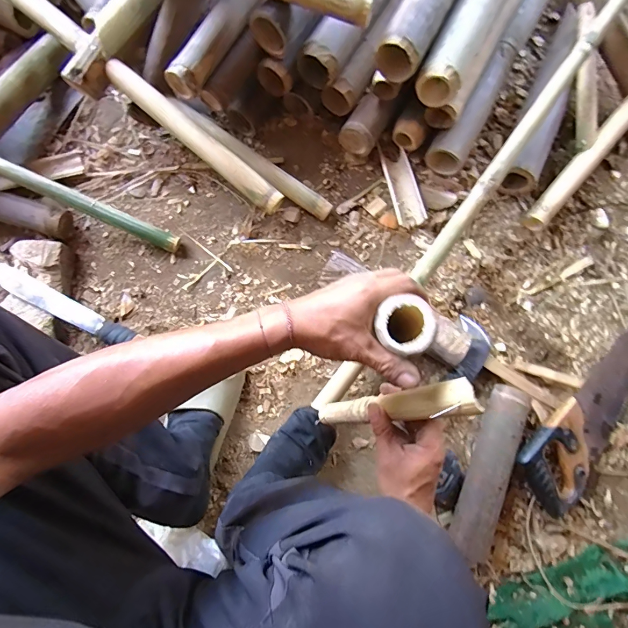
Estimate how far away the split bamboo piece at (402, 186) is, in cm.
70.9
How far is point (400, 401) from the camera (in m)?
0.412
